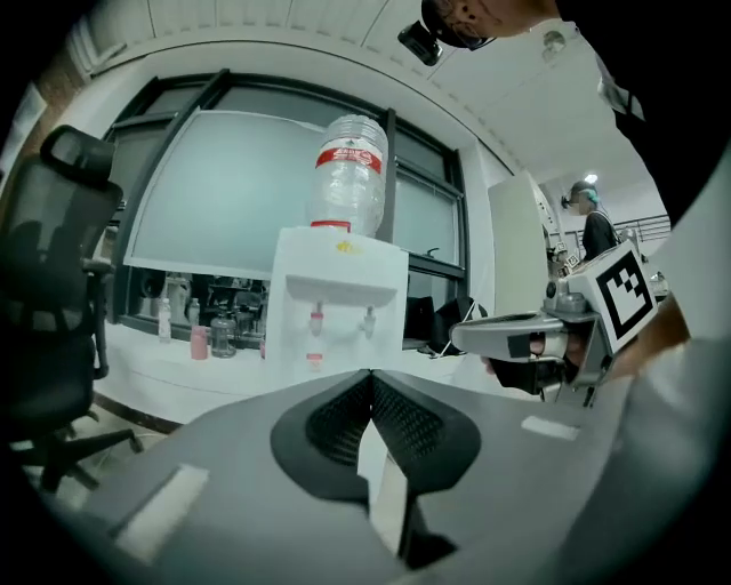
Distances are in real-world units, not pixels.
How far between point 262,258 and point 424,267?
1.102 meters

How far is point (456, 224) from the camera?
1.506m

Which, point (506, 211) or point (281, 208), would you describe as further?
point (506, 211)

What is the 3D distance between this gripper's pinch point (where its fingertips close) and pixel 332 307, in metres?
0.269

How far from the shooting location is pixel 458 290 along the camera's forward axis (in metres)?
1.497

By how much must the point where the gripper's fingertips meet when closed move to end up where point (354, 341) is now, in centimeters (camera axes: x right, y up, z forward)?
(-3.6, -6.6, 27.1)

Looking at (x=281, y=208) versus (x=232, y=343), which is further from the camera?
(x=281, y=208)

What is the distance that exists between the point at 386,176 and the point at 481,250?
101.3 cm

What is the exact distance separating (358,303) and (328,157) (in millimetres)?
410

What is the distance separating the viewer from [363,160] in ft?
1.332

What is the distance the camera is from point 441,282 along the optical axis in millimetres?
1489

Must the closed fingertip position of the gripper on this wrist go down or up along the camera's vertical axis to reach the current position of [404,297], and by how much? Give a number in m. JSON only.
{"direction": "up", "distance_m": 0.032}

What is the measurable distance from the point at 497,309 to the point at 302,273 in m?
1.445

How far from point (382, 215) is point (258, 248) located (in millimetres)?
760

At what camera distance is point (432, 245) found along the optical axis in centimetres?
137.9

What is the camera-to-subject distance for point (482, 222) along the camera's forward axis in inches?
52.12

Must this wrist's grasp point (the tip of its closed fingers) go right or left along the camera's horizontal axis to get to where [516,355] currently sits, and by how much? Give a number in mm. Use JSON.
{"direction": "right", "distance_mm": 114}

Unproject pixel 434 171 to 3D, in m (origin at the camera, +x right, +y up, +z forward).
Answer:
(0.718, 1.238, 1.548)

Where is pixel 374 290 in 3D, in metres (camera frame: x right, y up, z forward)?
(0.016, -0.005, 0.378)

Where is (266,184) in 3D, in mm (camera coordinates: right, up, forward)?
(-616, 642, 876)

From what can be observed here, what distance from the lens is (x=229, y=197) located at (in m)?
0.787

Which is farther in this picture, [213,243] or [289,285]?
[213,243]

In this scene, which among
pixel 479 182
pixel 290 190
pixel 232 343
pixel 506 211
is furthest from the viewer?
pixel 479 182

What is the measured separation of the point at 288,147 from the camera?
92.1 cm

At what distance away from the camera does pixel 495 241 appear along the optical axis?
4.008 ft

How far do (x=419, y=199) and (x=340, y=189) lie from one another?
47.47 inches

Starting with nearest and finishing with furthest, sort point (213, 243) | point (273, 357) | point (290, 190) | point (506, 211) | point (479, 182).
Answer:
point (273, 357)
point (213, 243)
point (290, 190)
point (506, 211)
point (479, 182)
